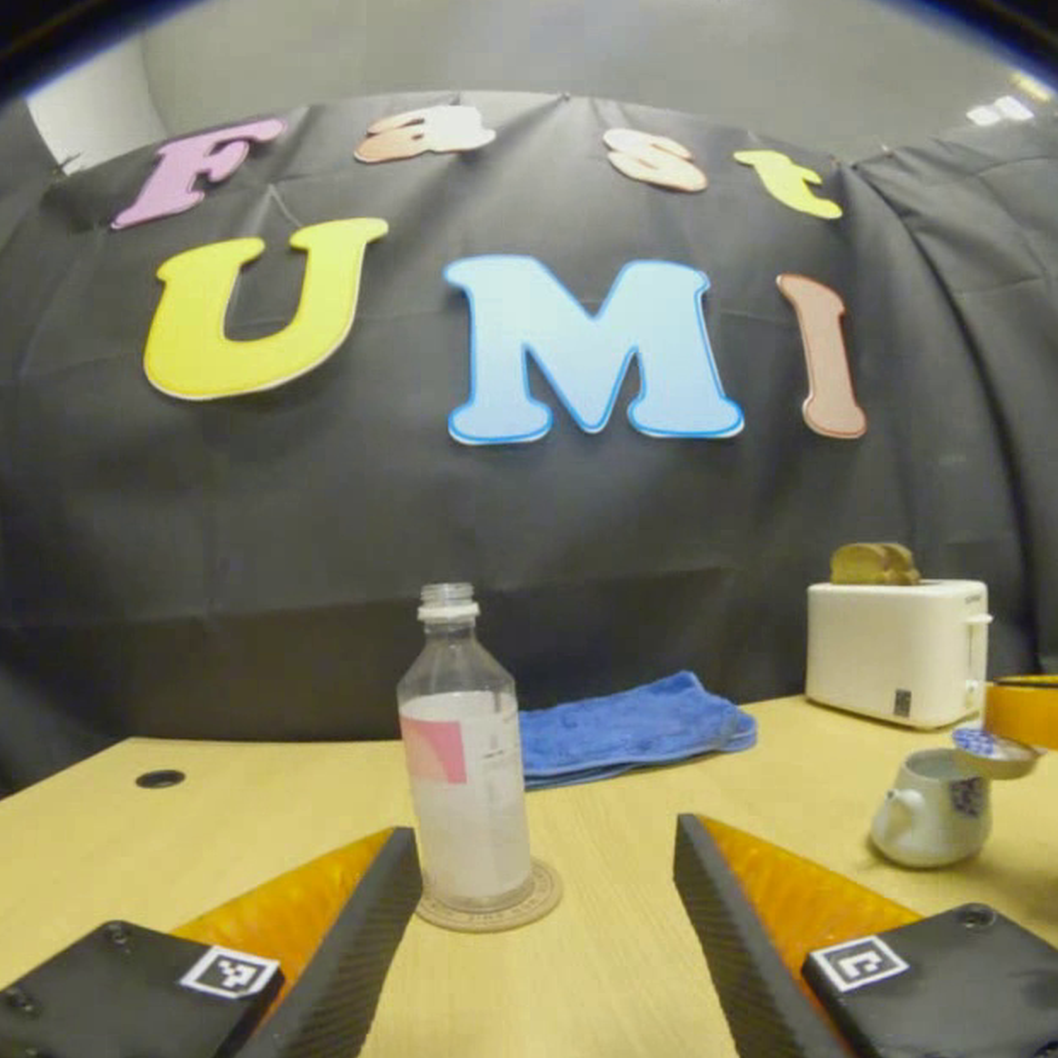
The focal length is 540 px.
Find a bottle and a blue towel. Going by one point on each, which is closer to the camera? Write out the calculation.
Bottle: pixel (457, 689), depth ≈ 26.6 cm
Blue towel: pixel (646, 726), depth ≈ 53.3 cm
Compare the depths: 26.6 < 53.3
Closer: bottle
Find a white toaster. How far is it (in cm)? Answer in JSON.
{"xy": [897, 632], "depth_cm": 48.7}
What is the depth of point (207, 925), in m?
0.078
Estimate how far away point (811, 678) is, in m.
0.634
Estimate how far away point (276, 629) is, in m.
0.591
